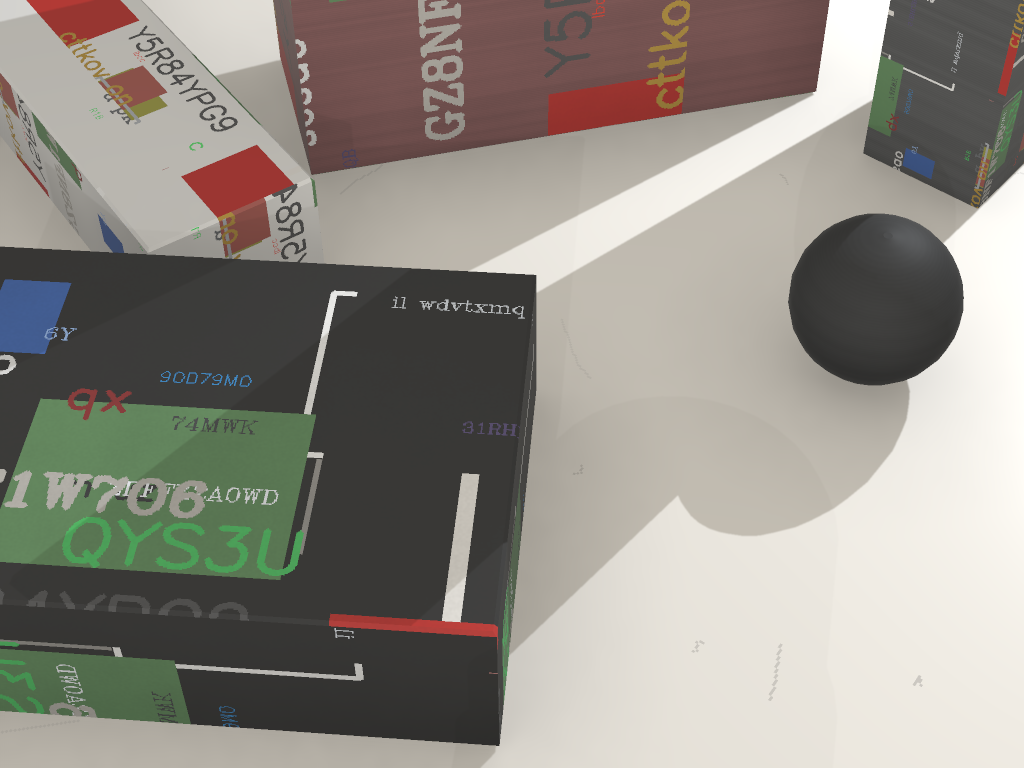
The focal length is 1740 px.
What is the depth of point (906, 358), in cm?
42.1
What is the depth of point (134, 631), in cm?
35.2
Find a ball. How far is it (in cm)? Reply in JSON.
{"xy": [876, 299], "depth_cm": 41.4}
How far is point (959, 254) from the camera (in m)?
0.478
